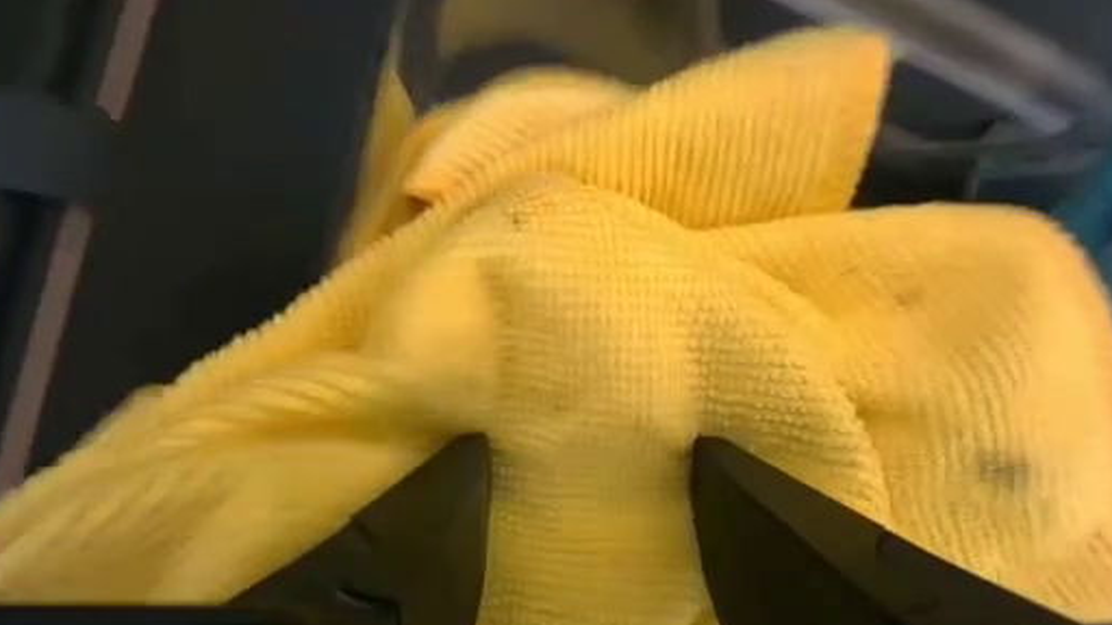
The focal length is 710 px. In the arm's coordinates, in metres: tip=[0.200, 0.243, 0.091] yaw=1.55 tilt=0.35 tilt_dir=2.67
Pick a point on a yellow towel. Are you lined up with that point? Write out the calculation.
Yellow towel: at (637, 294)
Spot straight below the gripper: (599, 460)
Offset right in the picture: about 0.003 m
Offset up in the picture: about 0.026 m
Picture right, in the arm's axes = (cos(yaw), sin(yaw)) = (cos(1.55), sin(1.55)) = (0.021, 1.000)
Picture up, in the arm's axes = (-sin(yaw), cos(yaw)) = (-1.000, 0.021)
Move = offset right * picture right + offset up * picture up = 0.003 * (0.021, 1.000) + 0.026 * (-1.000, 0.021) = (-0.026, 0.004) m
Goal = tip + move = (0.200, 0.243) + (-0.026, 0.004) = (0.174, 0.247) m
Length of the move = sqrt((-0.026)^2 + 0.004^2) = 0.026 m
Lined up (within 0.02 m)? 0.026 >= 0.02, so no
